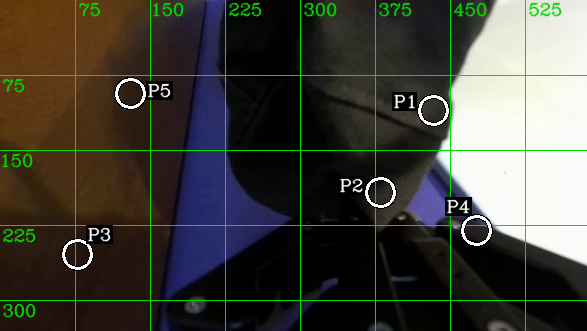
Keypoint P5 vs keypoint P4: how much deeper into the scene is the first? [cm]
approx. 29.3 centimetres

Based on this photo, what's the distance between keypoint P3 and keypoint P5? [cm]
approx. 23.5 centimetres

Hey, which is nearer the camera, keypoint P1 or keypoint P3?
keypoint P1

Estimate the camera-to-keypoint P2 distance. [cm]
approx. 10.5 centimetres

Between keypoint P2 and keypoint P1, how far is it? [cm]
approx. 2.9 centimetres

